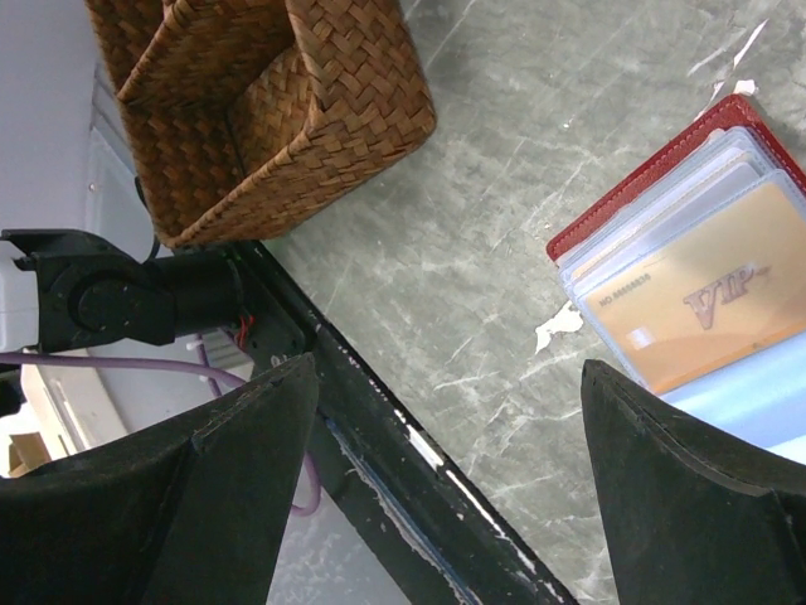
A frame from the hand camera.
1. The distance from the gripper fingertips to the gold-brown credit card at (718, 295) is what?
4.7 inches
